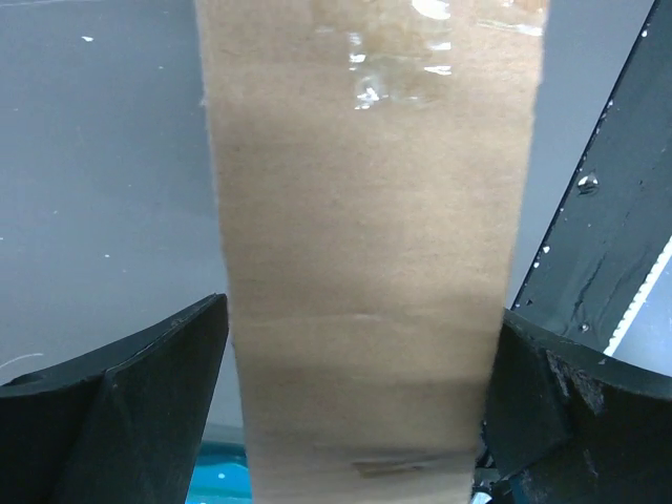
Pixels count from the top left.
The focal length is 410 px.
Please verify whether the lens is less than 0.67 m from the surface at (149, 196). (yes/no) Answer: Yes.
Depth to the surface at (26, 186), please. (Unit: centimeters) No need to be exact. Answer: ~33 cm.
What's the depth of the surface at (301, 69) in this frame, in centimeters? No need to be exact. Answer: ~7 cm.
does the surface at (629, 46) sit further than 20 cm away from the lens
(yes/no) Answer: Yes.
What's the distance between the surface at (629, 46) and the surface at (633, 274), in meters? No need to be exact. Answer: ~0.21 m.
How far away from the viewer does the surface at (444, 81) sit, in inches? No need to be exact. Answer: ~3 in.
